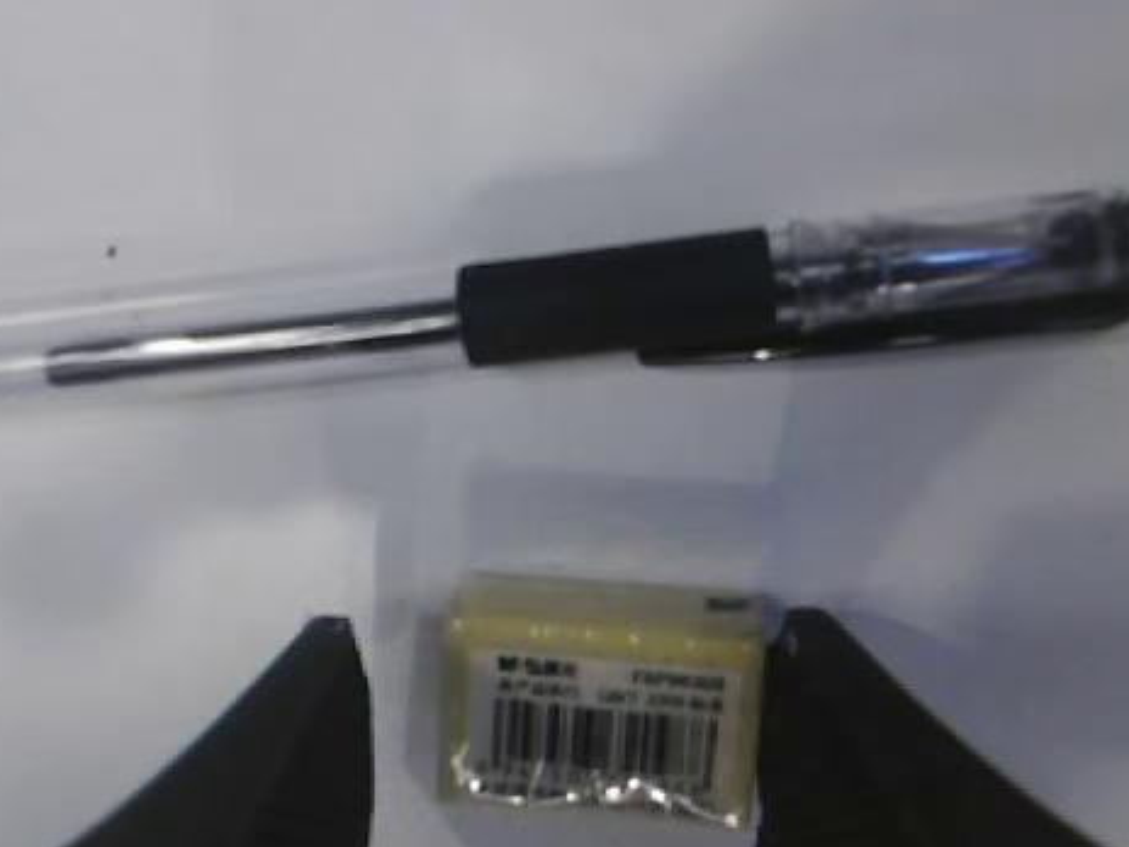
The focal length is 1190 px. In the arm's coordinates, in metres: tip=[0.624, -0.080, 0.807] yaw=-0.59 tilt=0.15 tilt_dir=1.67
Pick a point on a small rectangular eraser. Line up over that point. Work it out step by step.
Small rectangular eraser: pixel (602, 699)
Where the gripper would land: (559, 647)
Offset right in the picture ~ 0.005 m
Offset up in the picture ~ -0.002 m
Picture right, in the arm's axes = (cos(yaw), sin(yaw)) = (cos(-0.59), sin(-0.59)) = (0.831, -0.556)
Picture up, in the arm's axes = (-sin(yaw), cos(yaw)) = (0.556, 0.831)
Move = offset right * picture right + offset up * picture up = 0.005 * (0.831, -0.556) + (-0.002) * (0.556, 0.831) = (0.003, -0.004) m
New position = tip + move = (0.624, -0.080) + (0.003, -0.004) = (0.627, -0.084) m
Length of the move = sqrt(0.003**2 + (-0.004)**2) = 0.005 m
Already lined up (within 0.02 m)? 0.005 < 0.02, so yes
